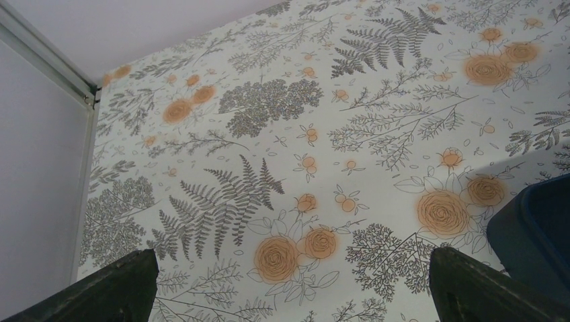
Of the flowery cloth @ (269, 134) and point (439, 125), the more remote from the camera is the flowery cloth @ (269, 134).
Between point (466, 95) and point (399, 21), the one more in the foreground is point (466, 95).
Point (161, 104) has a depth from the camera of 39.6 centimetres.
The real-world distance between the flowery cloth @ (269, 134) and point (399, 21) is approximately 22.8 centimetres.
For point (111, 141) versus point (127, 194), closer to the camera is point (127, 194).
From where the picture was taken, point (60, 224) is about 35.5 centimetres away.
